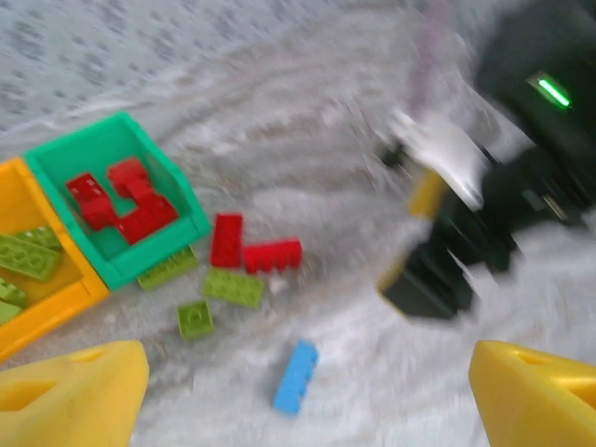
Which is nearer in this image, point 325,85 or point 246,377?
point 246,377

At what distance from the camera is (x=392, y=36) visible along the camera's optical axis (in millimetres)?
691

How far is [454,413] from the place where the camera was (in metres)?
0.35

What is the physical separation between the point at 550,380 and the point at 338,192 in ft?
1.39

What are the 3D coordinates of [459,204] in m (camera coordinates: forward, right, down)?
(0.237, 0.102, -0.013)

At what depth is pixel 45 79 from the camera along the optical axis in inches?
20.31

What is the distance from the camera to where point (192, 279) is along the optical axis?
409 millimetres

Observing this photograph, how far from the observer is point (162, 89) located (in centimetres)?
57.9

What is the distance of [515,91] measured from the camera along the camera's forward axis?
0.513ft

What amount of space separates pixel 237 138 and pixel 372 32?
376 millimetres

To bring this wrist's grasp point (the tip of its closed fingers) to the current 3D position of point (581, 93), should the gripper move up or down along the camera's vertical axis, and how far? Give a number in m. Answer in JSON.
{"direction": "up", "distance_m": 0.090}

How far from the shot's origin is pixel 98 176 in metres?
0.46

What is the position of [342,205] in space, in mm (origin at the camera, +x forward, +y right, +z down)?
(475, 51, -24)

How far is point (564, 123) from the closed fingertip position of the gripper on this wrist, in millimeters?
158

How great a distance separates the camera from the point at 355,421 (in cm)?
34.2

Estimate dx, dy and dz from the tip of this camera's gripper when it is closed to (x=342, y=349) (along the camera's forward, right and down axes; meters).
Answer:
(0.283, 0.040, 0.094)

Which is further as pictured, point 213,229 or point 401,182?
point 401,182

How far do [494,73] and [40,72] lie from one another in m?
0.59

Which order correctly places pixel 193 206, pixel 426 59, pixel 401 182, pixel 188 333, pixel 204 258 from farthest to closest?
pixel 426 59 → pixel 401 182 → pixel 204 258 → pixel 193 206 → pixel 188 333

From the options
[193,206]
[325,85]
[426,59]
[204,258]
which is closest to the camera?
[193,206]

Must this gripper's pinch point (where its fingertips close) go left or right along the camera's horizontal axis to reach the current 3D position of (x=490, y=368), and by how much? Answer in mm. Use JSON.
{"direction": "right", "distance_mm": 42}

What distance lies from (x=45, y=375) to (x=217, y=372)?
31.2 cm

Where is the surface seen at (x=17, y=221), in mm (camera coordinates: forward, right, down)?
(426, -336, -4)

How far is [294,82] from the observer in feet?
1.99

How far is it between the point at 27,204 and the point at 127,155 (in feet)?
0.41

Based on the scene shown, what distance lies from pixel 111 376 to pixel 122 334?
338 mm

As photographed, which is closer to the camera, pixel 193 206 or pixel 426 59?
pixel 193 206
